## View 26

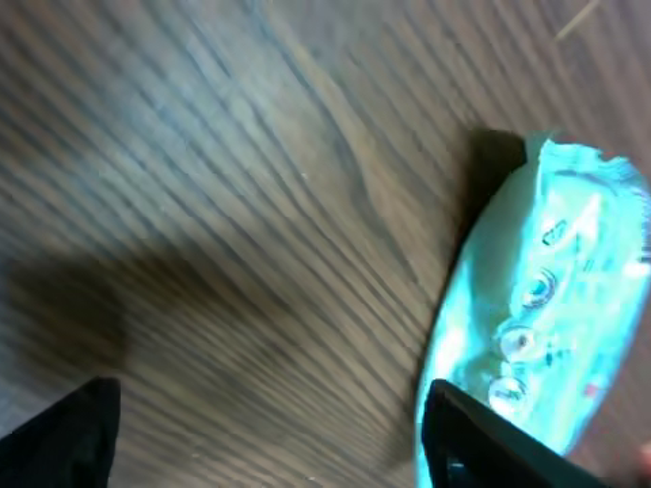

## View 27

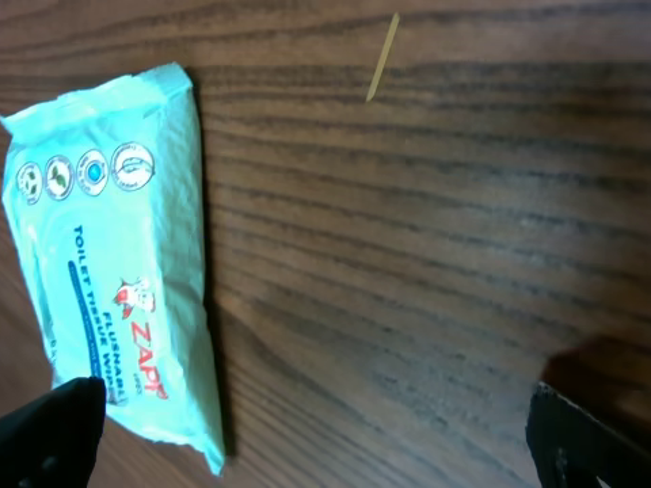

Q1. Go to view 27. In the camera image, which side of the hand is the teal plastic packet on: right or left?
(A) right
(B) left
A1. B

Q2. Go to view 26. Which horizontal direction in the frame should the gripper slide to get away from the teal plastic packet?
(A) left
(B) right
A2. A

